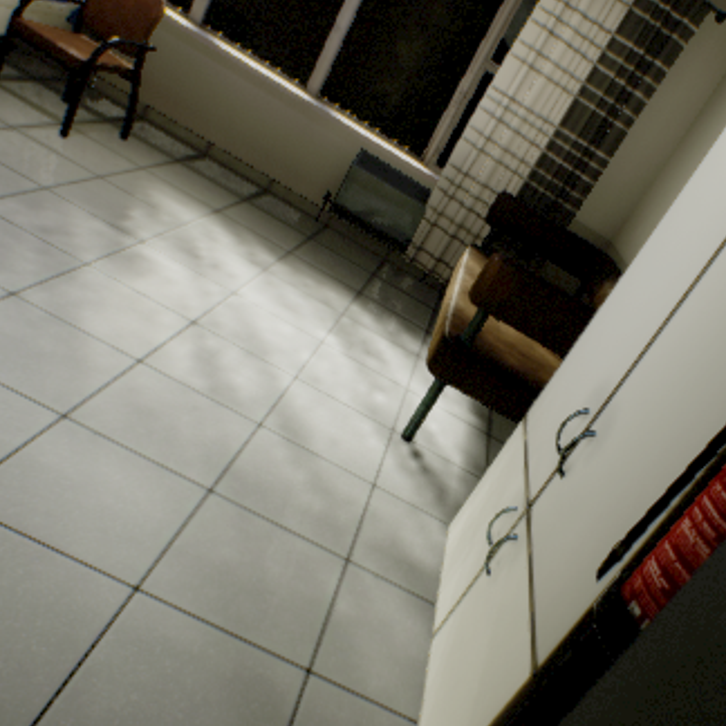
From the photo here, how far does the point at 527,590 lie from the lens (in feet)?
5.13

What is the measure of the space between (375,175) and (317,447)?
2.94 m

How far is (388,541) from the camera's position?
2584 millimetres

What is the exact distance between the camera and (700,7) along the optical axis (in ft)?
14.7

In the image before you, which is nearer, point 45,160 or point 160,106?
point 45,160

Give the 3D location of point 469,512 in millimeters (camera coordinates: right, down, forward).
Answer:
(380, 521, 2438)

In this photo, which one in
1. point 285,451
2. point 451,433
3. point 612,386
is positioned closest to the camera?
point 612,386

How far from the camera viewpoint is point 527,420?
92.6 inches

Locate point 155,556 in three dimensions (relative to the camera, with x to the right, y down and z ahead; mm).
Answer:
(-556, 541, 2058)

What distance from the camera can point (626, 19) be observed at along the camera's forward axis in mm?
4594

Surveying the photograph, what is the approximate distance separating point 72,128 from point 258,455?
9.74ft

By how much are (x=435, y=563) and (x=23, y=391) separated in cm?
148

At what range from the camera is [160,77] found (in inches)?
216

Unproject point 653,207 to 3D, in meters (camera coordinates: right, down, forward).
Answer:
(1.96, -1.04, 4.63)

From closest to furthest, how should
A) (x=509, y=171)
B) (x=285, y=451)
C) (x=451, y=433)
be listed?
(x=285, y=451), (x=451, y=433), (x=509, y=171)

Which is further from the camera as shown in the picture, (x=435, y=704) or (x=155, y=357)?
(x=155, y=357)

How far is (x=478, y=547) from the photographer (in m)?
2.11

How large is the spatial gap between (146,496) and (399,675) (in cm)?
92

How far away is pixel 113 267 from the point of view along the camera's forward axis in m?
3.40

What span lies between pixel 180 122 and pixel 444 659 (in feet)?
15.5

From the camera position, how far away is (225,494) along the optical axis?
2.41 meters

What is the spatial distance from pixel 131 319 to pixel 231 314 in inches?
22.2

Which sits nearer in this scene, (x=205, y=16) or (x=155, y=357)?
(x=155, y=357)
